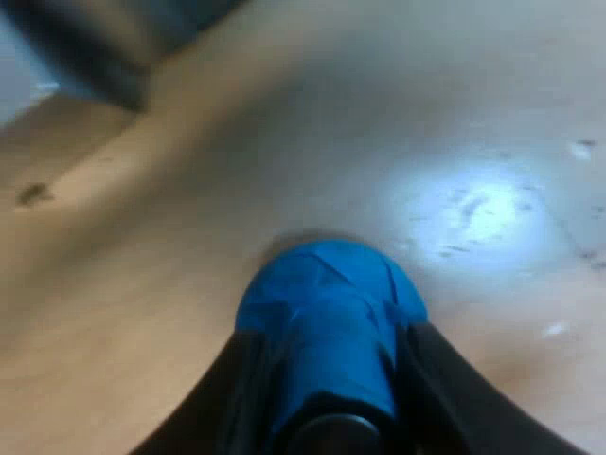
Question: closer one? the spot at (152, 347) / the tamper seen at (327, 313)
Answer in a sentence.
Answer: In this photo, of the spot at (152, 347) and the tamper seen at (327, 313), the one closer to the camera is the tamper seen at (327, 313).

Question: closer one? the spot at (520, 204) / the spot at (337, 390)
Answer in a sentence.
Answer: In this photo, of the spot at (520, 204) and the spot at (337, 390), the one closer to the camera is the spot at (337, 390).

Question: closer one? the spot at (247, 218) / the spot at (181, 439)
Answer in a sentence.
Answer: In this photo, of the spot at (247, 218) and the spot at (181, 439), the one closer to the camera is the spot at (181, 439).

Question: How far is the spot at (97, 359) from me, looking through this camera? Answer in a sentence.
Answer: From the viewpoint of this photo, the spot at (97, 359) is 169 millimeters away.

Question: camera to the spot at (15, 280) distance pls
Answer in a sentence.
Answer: The spot at (15, 280) lies at roughly 167 millimeters from the camera.

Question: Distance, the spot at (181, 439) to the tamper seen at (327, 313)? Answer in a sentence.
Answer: Measured point to point, the spot at (181, 439) and the tamper seen at (327, 313) are 42 millimeters apart.

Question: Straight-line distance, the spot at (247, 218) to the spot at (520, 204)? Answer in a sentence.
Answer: A straight line from the spot at (247, 218) to the spot at (520, 204) would be 75 millimeters long.

